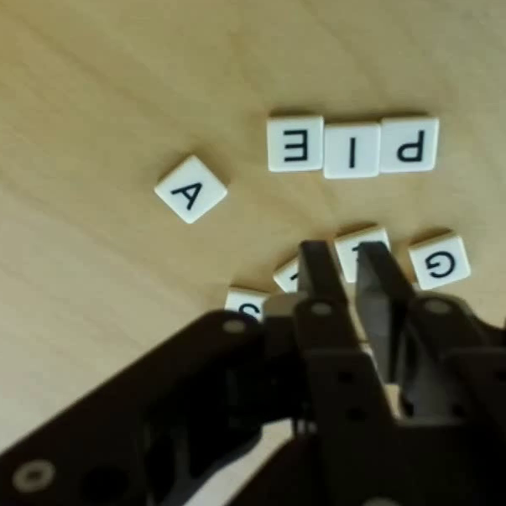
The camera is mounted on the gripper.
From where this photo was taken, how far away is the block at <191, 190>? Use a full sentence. The distance between the lens and the block at <191, 190> is 8.4 in.
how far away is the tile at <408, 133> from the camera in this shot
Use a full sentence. In camera coordinates, the tile at <408, 133> has a depth of 8.0 in.
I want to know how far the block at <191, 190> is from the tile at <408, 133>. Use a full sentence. distance from the block at <191, 190> to the tile at <408, 133> is roughly 3.0 in
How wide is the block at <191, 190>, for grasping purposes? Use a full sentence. In reality, the block at <191, 190> is 0.8 in wide.
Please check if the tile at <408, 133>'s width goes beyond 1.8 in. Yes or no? no
